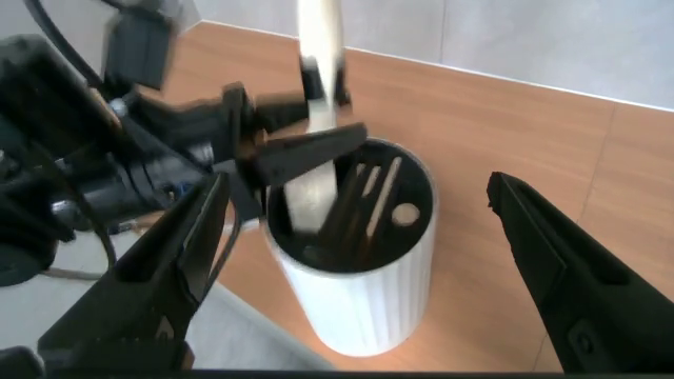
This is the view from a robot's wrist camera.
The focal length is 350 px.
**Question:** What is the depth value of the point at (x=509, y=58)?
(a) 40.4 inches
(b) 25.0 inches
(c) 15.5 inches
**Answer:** b

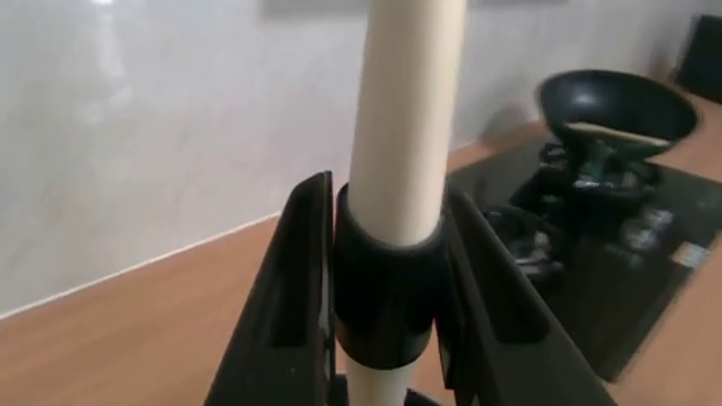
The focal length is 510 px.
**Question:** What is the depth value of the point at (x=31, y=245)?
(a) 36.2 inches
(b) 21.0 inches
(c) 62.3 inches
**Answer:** b

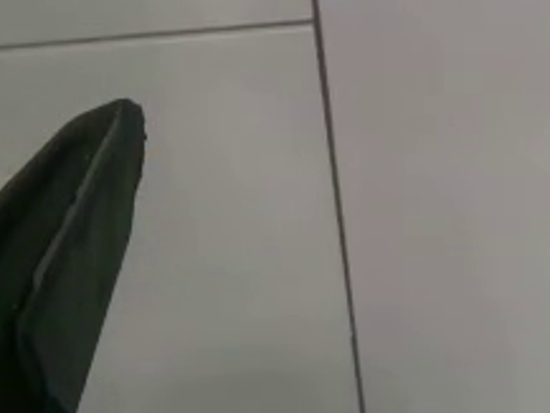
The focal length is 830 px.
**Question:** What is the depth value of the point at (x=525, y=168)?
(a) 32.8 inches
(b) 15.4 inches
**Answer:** b

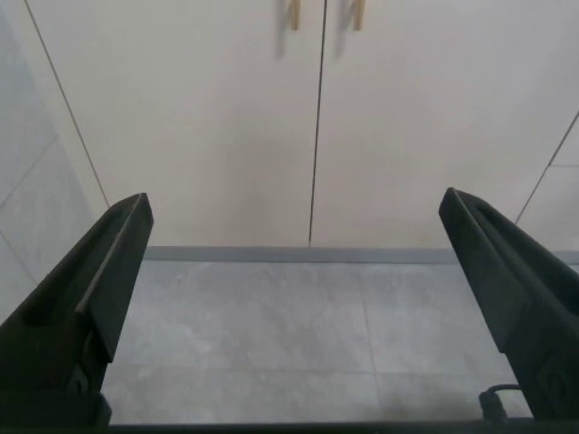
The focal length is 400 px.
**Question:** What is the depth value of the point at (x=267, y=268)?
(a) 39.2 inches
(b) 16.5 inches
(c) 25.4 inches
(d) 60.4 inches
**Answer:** a

